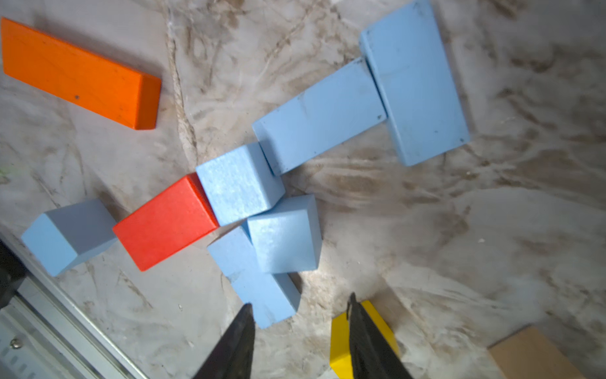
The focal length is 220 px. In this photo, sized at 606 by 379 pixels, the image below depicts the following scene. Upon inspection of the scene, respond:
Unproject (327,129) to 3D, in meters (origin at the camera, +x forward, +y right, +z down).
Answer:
(0.105, 0.012, -0.027)

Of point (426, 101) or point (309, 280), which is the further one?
point (309, 280)

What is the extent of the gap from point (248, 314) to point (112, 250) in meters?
0.143

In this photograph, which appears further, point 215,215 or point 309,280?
point 309,280

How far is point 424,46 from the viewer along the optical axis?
3.62 inches

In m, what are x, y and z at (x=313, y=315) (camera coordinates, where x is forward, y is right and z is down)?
(0.148, 0.007, 0.079)

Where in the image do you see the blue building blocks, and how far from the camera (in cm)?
(237, 184), 10.3 cm

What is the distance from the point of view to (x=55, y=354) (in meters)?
0.200

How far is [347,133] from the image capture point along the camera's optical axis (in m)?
0.104

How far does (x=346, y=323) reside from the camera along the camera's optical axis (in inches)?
5.29

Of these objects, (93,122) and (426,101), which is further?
(93,122)

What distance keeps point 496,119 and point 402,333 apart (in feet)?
0.411

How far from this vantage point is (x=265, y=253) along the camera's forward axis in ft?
0.357

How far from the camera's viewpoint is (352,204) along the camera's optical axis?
12.7cm

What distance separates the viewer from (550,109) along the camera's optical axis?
0.334 ft

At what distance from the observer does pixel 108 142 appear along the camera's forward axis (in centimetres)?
14.4

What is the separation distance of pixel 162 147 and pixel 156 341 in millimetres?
148

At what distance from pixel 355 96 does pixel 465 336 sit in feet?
0.481

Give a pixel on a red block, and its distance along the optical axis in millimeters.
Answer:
(162, 222), 115 millimeters
